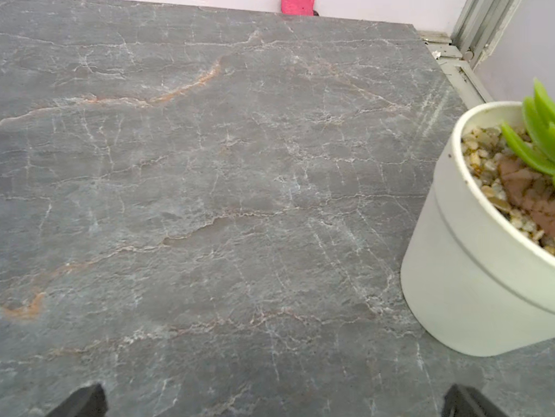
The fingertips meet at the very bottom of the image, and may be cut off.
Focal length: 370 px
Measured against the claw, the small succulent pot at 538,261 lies right.
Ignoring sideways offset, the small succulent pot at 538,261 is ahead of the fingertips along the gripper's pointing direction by 3.7 centimetres.
